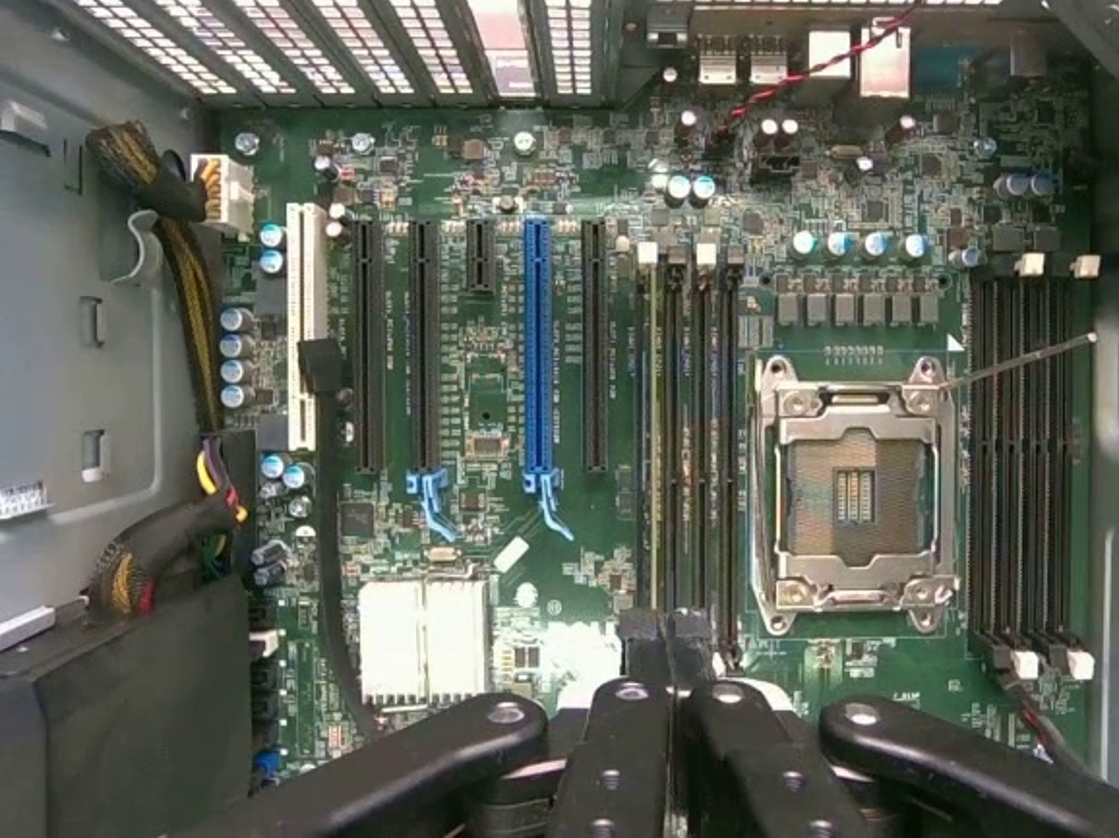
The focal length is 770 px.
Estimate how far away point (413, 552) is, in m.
0.28
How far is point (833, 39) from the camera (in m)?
0.25
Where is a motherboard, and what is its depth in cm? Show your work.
Pixel: (665, 339)
Opposite edges: (235, 427), (1088, 394)
Size in the image = sqrt((1088 - 235)^2 + (427 - 394)^2) = 854 px
Actual size: about 31.7 cm
Depth = focal length * actual size / size in the image = 770 * 31.7 / 854 = 28.6 cm
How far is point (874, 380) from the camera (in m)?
0.28
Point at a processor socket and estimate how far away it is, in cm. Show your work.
Pixel: (854, 475)
Opposite edges: (853, 384), (853, 610)
Size in the image = 610 - 384 = 226 px
Actual size: about 8.3 cm
Depth = focal length * actual size / size in the image = 770 * 8.3 / 226 = 28.3 cm
